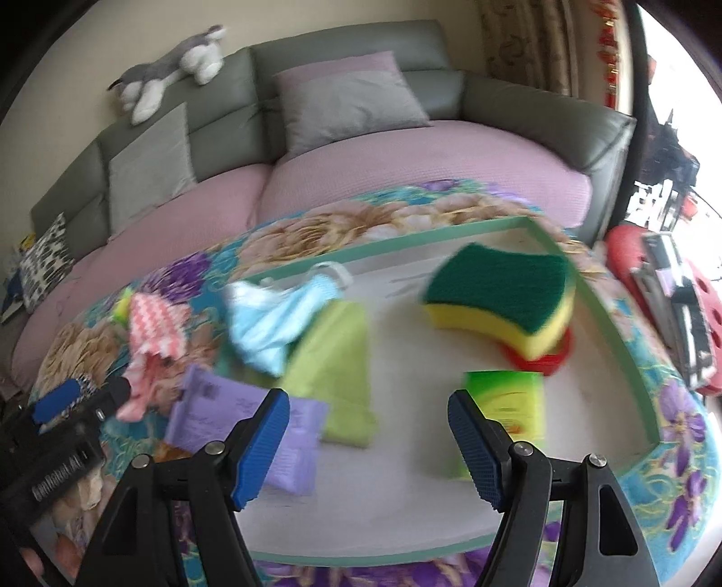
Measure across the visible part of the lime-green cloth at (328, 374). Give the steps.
Real size ≈ 6.4 cm
Edge pixels: (278, 380), (368, 371)
Apparent size = √((368 − 278)² + (380 − 371)²) = 90 px
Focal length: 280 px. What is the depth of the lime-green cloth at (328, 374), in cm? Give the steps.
Distance = focal length × real size / apparent size = 280 × 6.4 / 90 = 19.9 cm
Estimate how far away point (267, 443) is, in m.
0.086
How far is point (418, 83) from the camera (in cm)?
72.4
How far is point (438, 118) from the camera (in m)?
0.794
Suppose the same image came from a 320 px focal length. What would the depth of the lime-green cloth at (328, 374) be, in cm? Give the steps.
Distance = focal length × real size / apparent size = 320 × 6.4 / 90 = 22.8 cm
